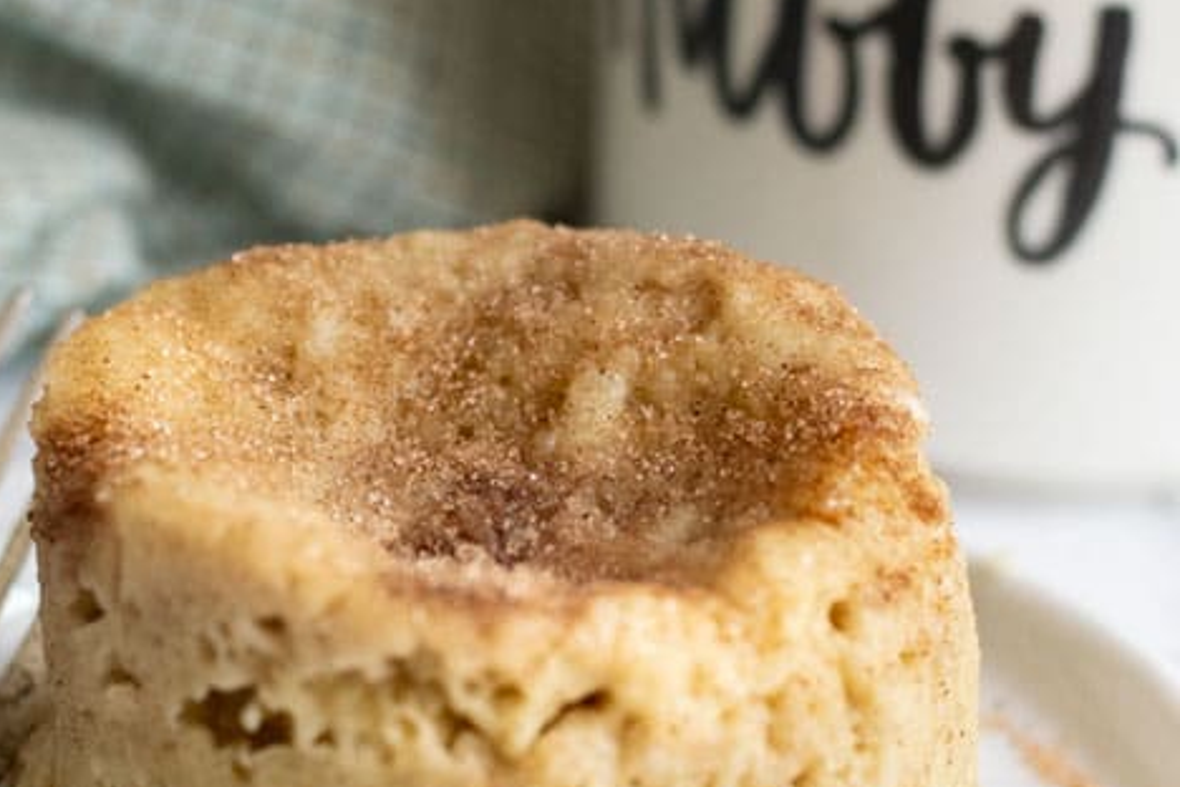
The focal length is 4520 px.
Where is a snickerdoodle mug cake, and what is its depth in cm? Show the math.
Position in the image: (497, 662)
Endpoints: (44, 609), (974, 715)
Span in pixels = √((974 - 44)² + (715 - 609)²) = 936 px
Physical span ≈ 8.0 cm
Depth = focal length × physical span / span in pixels = 4520 × 8.0 / 936 = 38.6 cm
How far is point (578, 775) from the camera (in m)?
0.373
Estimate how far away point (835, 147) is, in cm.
50.4
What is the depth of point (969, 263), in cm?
50.2
